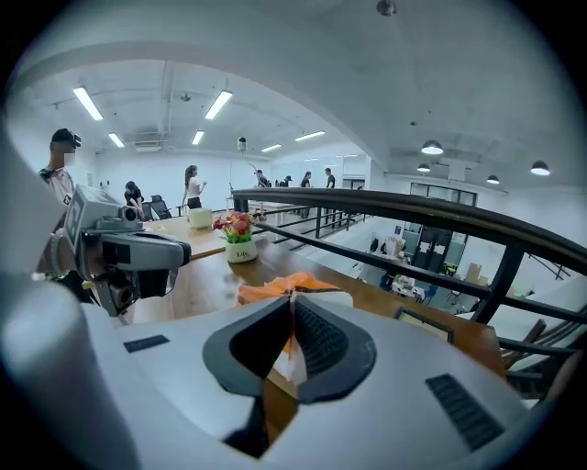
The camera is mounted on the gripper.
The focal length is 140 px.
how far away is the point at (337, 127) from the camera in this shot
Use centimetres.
about 218.4 cm
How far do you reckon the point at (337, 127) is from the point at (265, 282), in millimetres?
about 2900 mm
